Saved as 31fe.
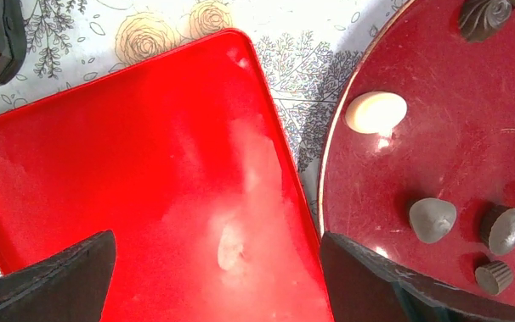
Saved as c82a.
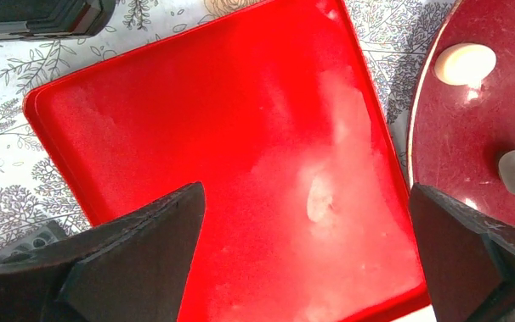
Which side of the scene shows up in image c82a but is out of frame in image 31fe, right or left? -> left
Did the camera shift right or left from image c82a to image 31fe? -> right
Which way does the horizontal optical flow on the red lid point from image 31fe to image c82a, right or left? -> right
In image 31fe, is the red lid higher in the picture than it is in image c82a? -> no
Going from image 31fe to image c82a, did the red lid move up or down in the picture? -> up
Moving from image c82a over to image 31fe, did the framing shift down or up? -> up
